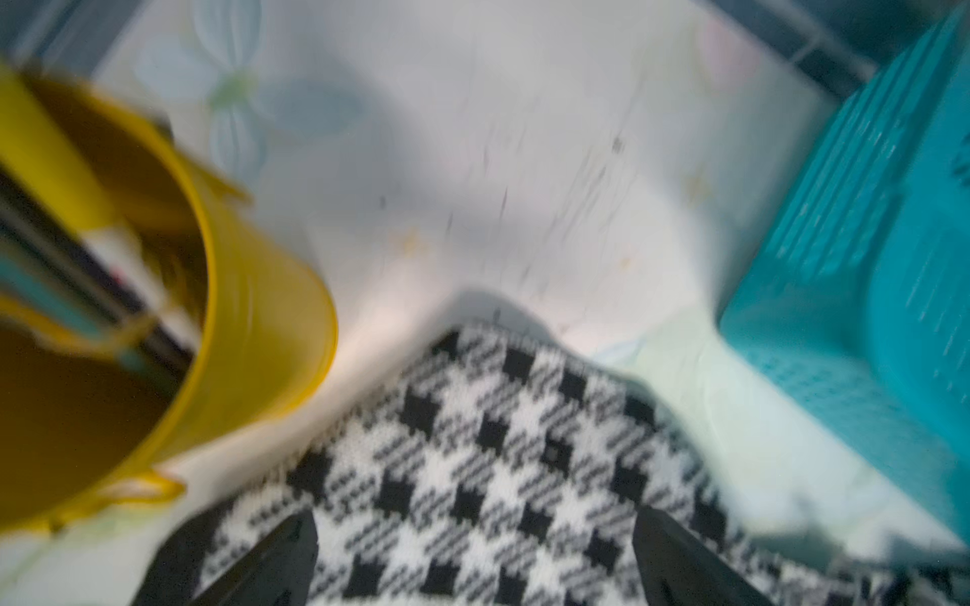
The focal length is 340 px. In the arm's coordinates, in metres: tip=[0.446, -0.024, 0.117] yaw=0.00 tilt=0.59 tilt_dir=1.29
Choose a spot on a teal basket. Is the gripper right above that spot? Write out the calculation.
Teal basket: at (846, 314)
Going straight down, the gripper lands at: (442, 433)
Error right in the image: about 0.155 m
Error up in the image: about 0.058 m
Image right, in the arm's axes = (cos(yaw), sin(yaw)) = (cos(0.00), sin(0.00)) = (1.000, 0.000)
Image up, in the arm's axes = (-sin(yaw), cos(yaw)) = (0.000, 1.000)
Move = error right * image right + error up * image up = 0.155 * (1.000, 0.000) + 0.058 * (0.000, 1.000) = (0.155, 0.058) m
Goal = tip + move = (0.446, -0.024) + (0.155, 0.058) = (0.601, 0.034) m
Distance to move = sqrt(0.155^2 + 0.058^2) = 0.165 m
Lined up (within 0.02 m)? 0.165 >= 0.02, so no
